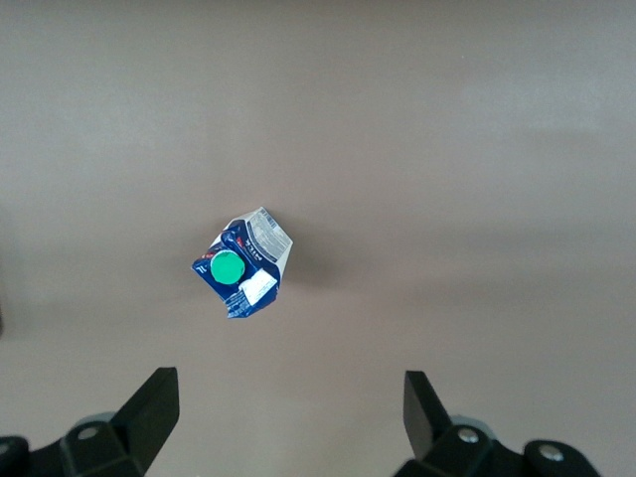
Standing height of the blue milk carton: 8 inches
